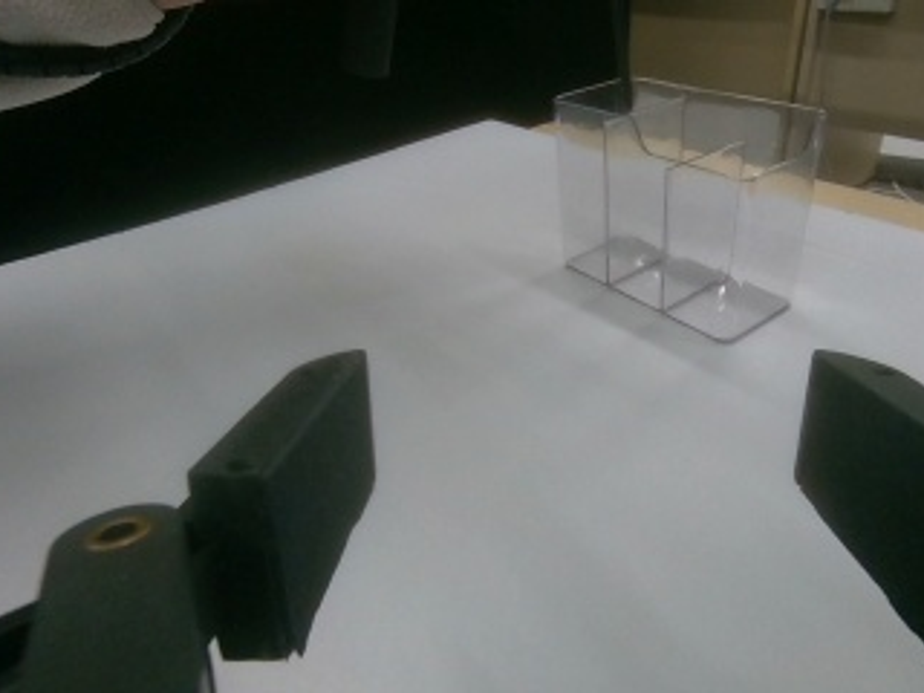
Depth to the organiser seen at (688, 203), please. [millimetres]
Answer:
The camera is 291 mm from the organiser seen at (688, 203).
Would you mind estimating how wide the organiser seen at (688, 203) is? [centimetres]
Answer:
I'd put it at 13.2 cm.
